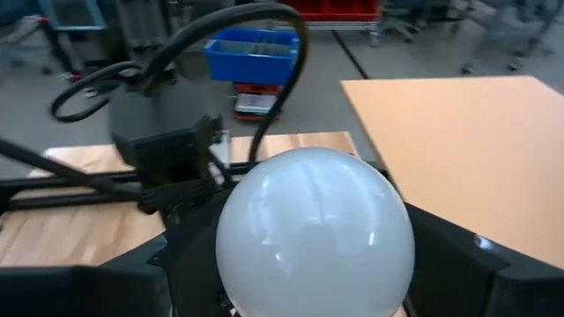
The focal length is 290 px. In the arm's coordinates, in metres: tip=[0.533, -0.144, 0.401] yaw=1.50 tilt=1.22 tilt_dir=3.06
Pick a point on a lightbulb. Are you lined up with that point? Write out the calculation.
Lightbulb: at (314, 231)
Where the gripper would land if lowered vertically: (311, 208)
Error right in the picture ≈ -0.003 m
Error up in the picture ≈ -0.027 m
Picture right, in the arm's axes = (cos(yaw), sin(yaw)) = (cos(1.50), sin(1.50)) = (0.071, 0.997)
Picture up, in the arm's axes = (-sin(yaw), cos(yaw)) = (-0.997, 0.071)
Move = error right × picture right + error up × picture up = -0.003 × (0.071, 0.997) + (-0.027) × (-0.997, 0.071) = (0.027, -0.005) m
New position = tip + move = (0.533, -0.144) + (0.027, -0.005) = (0.560, -0.149) m
Length of the move = √(0.027² + (-0.005)²) = 0.027 m
Lined up (within 0.02 m)? 0.027 ≥ 0.02, so no
